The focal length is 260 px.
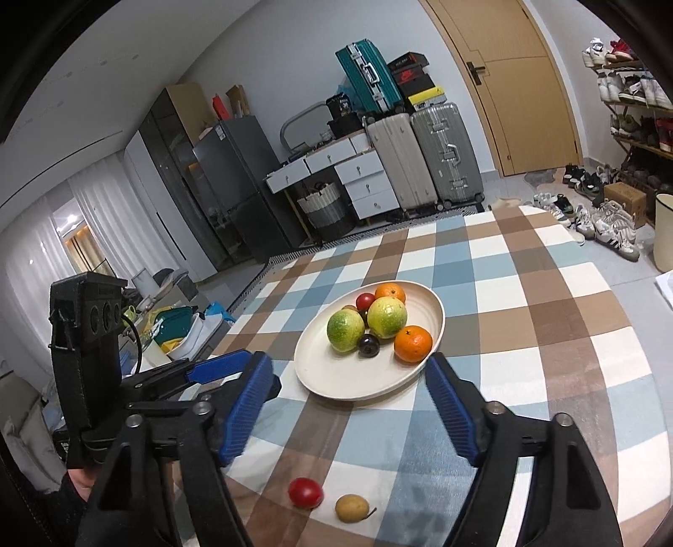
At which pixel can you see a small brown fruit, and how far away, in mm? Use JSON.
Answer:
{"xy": [351, 507], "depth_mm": 146}

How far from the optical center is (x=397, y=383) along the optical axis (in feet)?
0.745

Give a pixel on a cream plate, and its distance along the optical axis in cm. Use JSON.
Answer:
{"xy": [336, 379], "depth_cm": 29.7}

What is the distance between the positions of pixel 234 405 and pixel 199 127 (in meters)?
2.981

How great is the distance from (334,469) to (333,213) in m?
1.999

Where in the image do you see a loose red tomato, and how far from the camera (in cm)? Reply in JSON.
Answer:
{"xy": [305, 492], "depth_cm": 16.8}

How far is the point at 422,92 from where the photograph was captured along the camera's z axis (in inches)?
52.55

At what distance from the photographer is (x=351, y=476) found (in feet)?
0.624

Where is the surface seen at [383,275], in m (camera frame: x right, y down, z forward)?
(0.062, -0.029, 0.453)

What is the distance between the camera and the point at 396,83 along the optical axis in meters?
1.358

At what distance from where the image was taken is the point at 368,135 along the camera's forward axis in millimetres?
1589

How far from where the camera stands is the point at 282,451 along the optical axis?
0.238 meters

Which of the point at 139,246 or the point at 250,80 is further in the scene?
the point at 139,246

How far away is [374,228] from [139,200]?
3336mm

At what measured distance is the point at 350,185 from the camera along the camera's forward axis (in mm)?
1837

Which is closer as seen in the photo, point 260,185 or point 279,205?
point 260,185

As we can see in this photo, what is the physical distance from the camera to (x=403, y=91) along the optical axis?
4.520 feet

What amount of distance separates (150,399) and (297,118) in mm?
2472

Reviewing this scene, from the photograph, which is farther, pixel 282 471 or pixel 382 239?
pixel 382 239

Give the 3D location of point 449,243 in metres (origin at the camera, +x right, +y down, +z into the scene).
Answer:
(0.185, -0.089, 0.447)
